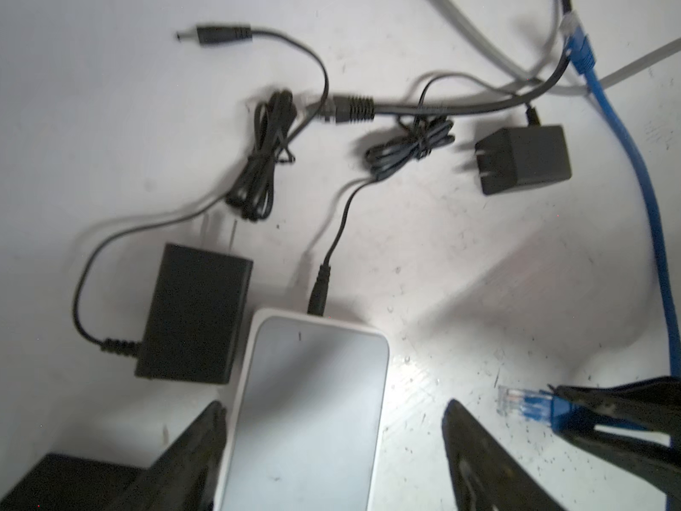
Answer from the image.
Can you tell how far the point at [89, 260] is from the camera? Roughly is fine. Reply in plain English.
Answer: It's 12 cm away.
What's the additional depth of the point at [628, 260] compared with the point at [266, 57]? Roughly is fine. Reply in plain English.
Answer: The point at [628, 260] is 9 cm farther back.
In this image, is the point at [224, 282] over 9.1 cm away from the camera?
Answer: Yes
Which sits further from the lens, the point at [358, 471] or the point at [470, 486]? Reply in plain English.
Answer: The point at [358, 471] sits farther back.
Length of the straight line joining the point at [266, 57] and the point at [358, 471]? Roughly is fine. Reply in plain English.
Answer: That's roughly 20 cm.
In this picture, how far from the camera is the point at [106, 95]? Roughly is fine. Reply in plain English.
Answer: 13 cm, roughly.
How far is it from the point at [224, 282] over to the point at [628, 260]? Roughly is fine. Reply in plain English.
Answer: That's roughly 31 cm.
